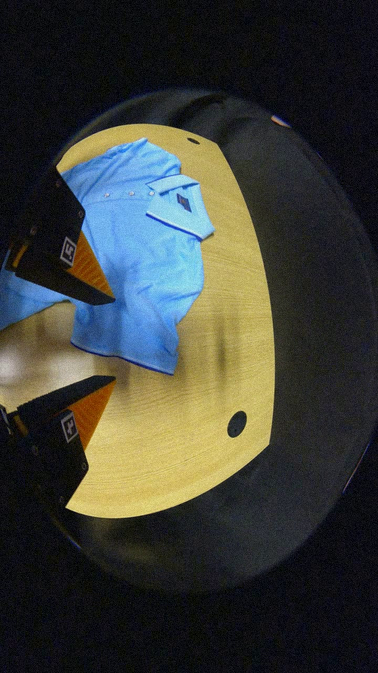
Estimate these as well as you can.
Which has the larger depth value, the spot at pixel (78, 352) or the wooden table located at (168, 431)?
The wooden table located at (168, 431)
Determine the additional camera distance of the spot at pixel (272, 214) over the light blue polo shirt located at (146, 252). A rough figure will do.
About 4 centimetres
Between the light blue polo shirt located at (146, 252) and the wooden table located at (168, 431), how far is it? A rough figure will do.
About 25 centimetres
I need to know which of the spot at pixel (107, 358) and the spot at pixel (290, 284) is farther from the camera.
The spot at pixel (290, 284)
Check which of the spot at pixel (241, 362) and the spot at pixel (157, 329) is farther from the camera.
The spot at pixel (241, 362)
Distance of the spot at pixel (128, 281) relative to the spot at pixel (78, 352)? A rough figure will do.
About 11 centimetres
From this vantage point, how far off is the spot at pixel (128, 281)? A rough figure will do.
About 19 centimetres
